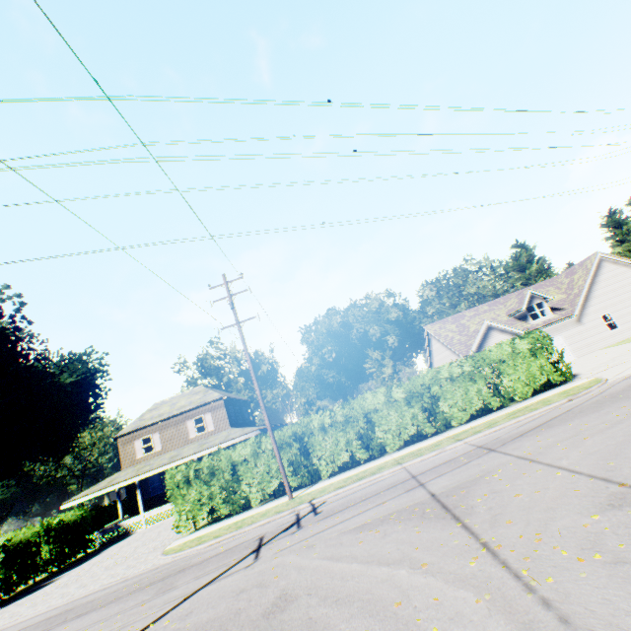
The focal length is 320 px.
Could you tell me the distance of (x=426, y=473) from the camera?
10.7m

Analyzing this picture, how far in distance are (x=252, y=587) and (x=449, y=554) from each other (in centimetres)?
457

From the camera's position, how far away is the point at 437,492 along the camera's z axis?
338 inches

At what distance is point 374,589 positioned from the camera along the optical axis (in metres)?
5.30

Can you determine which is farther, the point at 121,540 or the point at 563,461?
the point at 121,540

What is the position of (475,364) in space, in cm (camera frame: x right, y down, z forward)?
(874, 266, 1722)

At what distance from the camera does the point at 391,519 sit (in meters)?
7.97

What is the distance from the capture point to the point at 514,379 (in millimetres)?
18156

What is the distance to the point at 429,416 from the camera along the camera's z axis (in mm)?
16750

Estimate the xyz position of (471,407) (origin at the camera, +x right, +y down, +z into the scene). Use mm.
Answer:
(8149, 4807, 16453)

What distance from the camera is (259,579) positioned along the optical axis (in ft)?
24.4

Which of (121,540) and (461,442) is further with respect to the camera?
(121,540)

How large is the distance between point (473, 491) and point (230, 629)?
234 inches

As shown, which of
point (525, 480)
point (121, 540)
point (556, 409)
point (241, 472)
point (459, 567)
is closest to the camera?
point (459, 567)

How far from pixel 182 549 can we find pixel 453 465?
36.6 feet

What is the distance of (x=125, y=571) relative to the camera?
1311 centimetres

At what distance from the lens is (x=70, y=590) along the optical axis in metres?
13.4

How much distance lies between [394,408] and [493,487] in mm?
9054

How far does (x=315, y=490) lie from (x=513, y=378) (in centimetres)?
1171

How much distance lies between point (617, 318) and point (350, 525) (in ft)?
105

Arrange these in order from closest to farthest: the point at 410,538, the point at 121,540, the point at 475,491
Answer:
the point at 410,538 → the point at 475,491 → the point at 121,540

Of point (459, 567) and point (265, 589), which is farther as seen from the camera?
point (265, 589)

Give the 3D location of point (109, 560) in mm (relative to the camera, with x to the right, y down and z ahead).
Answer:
(-11178, 13323, 17156)
